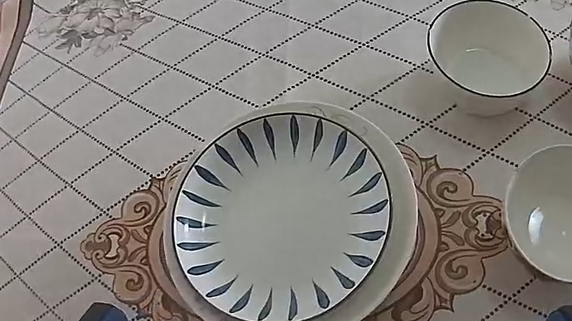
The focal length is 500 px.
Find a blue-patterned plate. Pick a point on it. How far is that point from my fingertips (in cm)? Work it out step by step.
Where the fingertips would meet: at (337, 303), depth ≈ 12.9 cm
Blue-patterned plate: at (281, 213), depth ≈ 41.7 cm
Forward = object depth − fingertip depth = 41.7 − 12.9 = 28.8 cm
Right of the fingertips ≈ -4.5 cm
Down from the fingertips ≈ 0.4 cm
Distance = √(forward² + right² + down²) = √(28.8² + (-4.5)² + 0.4²) = 29.2 cm
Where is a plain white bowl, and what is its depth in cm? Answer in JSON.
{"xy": [570, 205], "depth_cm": 40.4}
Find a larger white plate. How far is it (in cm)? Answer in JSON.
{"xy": [367, 297], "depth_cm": 35.1}
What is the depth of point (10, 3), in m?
0.610
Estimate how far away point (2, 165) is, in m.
0.506
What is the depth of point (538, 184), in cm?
39.3
